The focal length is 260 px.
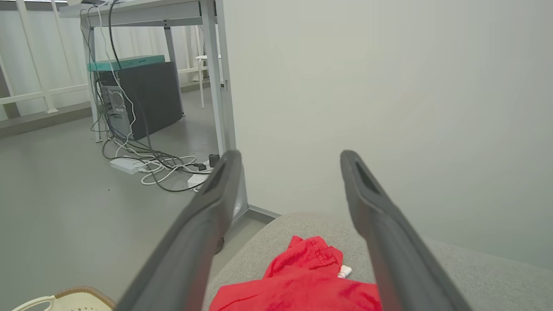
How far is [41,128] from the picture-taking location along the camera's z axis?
2.25m

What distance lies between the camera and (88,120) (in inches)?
92.60

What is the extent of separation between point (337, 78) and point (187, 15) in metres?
0.72

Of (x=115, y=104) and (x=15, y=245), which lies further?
(x=115, y=104)

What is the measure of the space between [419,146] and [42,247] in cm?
125.8

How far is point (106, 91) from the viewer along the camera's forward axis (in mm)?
1678

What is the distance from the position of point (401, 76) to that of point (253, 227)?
2.224ft

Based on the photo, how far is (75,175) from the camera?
1434 mm

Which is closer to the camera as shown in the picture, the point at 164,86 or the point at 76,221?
the point at 76,221

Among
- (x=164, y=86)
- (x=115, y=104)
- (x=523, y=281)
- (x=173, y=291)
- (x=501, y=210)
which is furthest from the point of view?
(x=164, y=86)

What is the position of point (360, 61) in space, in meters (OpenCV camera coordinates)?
(0.191, -0.212, 0.562)

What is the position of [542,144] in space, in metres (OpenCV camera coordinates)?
(0.505, -0.020, 0.436)

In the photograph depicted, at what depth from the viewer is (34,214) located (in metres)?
1.15

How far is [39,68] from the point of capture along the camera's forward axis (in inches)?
86.53

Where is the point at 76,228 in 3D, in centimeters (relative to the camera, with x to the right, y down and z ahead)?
(-75.3, 27.7, 104.0)

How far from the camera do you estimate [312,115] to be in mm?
683

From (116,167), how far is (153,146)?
0.27 m

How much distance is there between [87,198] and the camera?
4.017 ft

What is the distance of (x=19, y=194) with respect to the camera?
4.260ft

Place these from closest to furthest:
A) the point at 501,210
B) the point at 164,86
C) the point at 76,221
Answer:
1. the point at 501,210
2. the point at 76,221
3. the point at 164,86

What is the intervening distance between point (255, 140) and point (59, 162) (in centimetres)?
143.6

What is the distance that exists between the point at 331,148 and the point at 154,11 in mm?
951

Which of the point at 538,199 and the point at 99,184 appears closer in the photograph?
the point at 538,199
